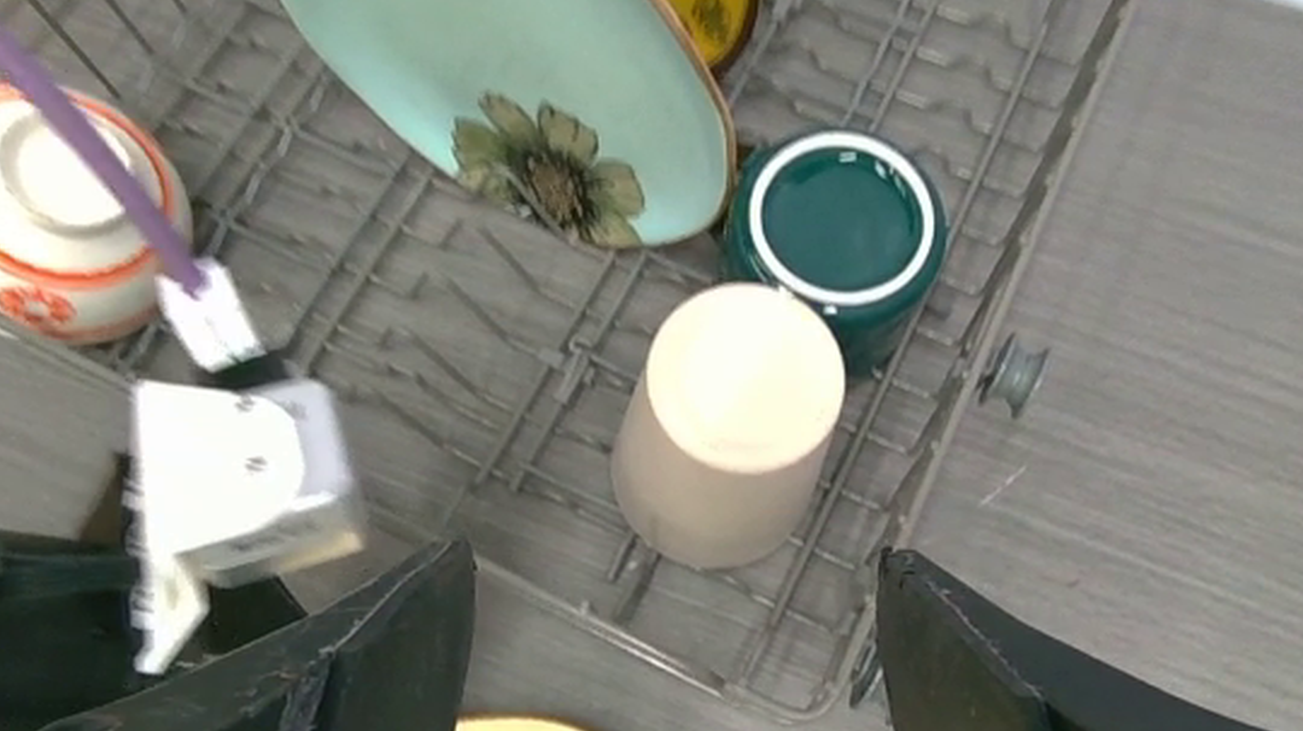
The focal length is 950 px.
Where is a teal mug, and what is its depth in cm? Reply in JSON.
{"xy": [838, 220], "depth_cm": 35.3}
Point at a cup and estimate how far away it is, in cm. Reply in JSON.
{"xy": [725, 433], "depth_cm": 28.1}
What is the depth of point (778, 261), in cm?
34.6
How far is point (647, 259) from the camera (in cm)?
45.0
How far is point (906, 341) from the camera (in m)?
0.426
